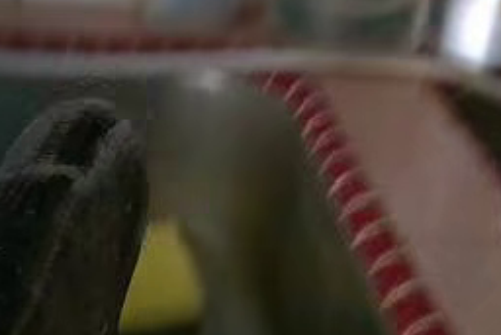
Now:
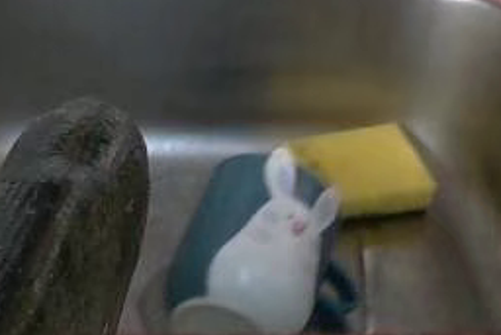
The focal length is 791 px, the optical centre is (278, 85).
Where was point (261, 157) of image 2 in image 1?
out of view
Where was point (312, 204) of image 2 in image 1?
out of view
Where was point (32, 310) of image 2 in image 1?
on the gripper
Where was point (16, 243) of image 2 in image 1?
on the gripper
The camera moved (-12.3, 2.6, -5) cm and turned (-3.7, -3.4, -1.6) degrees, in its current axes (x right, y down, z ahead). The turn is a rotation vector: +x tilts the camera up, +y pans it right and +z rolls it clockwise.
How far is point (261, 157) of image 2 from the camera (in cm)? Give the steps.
In image 1: out of view, so can't triangulate
Estimated depth ≈ 44.2 cm
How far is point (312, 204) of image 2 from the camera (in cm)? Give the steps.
In image 1: out of view, so can't triangulate
Estimated depth ≈ 42.7 cm
